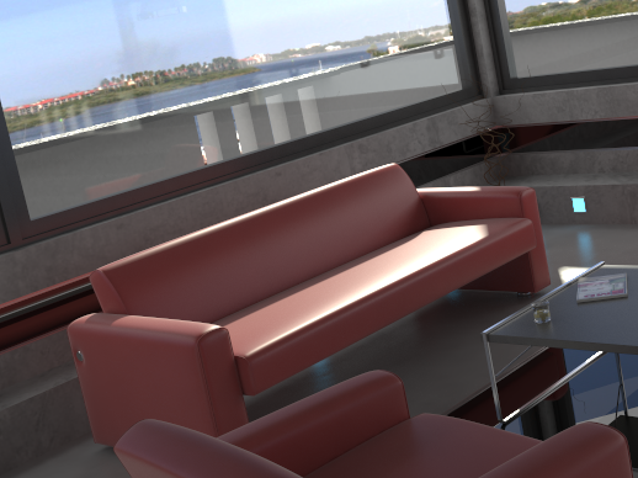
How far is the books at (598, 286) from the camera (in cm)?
507.0
